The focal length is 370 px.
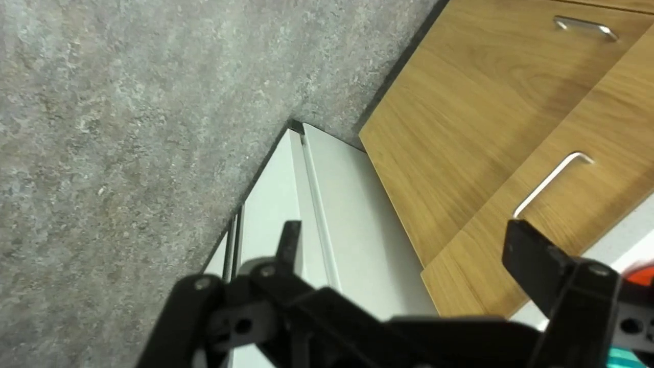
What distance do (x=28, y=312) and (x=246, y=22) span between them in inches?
55.93

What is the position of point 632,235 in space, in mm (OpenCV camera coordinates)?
(297, 50, 366)

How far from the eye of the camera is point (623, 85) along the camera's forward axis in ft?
1.448

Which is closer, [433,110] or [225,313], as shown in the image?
[225,313]

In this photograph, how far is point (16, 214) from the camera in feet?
4.114

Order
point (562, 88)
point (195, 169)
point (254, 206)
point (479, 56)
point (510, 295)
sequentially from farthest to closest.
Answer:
point (195, 169) > point (254, 206) > point (479, 56) > point (562, 88) > point (510, 295)

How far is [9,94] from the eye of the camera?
1061 mm

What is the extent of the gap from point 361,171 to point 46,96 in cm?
93.3

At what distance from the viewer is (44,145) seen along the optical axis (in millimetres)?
1149

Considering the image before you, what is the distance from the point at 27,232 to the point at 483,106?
1489mm

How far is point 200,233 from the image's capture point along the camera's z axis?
1.380m

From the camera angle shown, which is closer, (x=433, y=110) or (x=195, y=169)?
(x=433, y=110)

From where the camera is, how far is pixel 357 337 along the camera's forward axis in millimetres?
82

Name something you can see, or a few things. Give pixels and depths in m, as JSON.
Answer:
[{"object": "handle", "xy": [544, 184], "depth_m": 0.451}]

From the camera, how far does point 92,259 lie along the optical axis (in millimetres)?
1386

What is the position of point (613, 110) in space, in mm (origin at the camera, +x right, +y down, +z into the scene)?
(335, -87, 440)

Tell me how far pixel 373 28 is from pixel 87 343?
5.607 ft

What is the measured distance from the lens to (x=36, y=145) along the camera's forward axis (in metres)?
1.146
